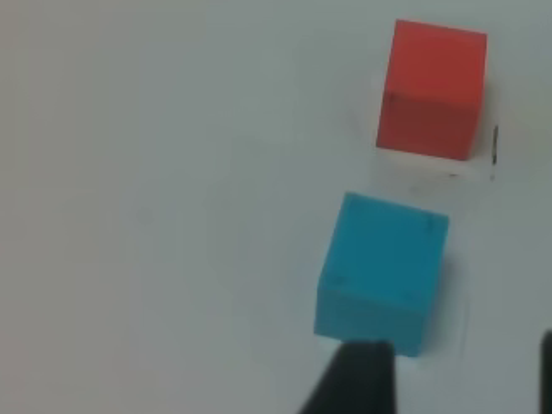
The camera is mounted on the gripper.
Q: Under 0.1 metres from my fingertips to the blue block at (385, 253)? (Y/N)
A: N
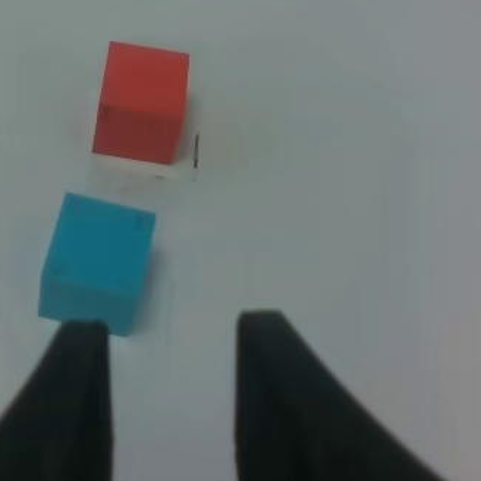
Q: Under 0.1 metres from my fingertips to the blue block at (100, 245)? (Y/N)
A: N
